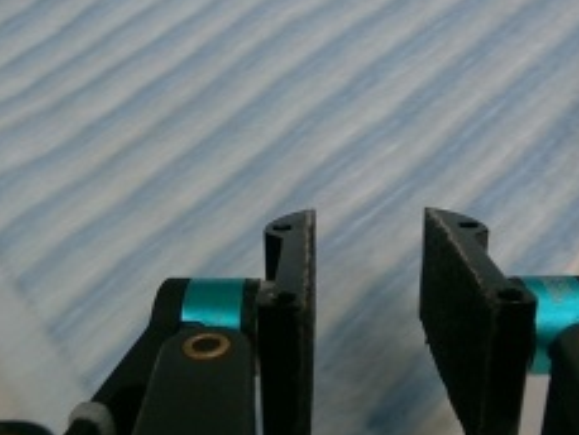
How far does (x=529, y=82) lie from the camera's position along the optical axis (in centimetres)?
16.4

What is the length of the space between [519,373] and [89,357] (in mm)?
107

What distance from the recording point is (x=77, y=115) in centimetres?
19.8

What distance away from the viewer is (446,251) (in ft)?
0.292

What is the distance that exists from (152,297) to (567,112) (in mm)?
127

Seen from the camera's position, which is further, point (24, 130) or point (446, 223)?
point (24, 130)

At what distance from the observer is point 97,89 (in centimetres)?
20.4

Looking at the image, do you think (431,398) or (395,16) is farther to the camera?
(395,16)

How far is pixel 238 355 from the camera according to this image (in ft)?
0.219

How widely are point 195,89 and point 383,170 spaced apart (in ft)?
0.247

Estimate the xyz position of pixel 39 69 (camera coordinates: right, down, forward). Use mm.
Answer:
(-97, -57, 218)

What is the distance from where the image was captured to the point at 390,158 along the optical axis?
15.7 cm

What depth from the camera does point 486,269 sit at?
0.254 feet

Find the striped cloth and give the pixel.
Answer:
(221, 87)

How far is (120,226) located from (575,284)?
125mm

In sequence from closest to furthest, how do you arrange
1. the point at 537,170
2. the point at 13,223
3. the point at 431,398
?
1. the point at 431,398
2. the point at 537,170
3. the point at 13,223

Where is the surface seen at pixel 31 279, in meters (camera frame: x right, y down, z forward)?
(-0.073, 0.018, 0.158)

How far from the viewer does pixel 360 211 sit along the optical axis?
0.488ft
